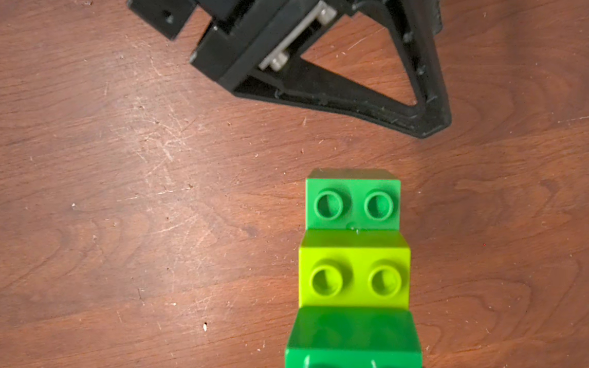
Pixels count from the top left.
For point [245, 26] versus point [287, 239], closer to the camera is point [245, 26].
In camera coordinates, point [152, 72] has a depth of 254 millimetres.
Looking through the camera, point [172, 324] is about 275 millimetres away.
Point [287, 239] lies at a distance from point [321, 271] of about 163 millimetres.
A straight line from point [152, 72] to point [435, 357] would be 282 millimetres long.
The range from the camera to point [109, 274] is 277 millimetres.
The vector from point [245, 26] to point [109, 274] has a length of 237 millimetres.
The camera is separated from point [321, 271] by 94 millimetres.
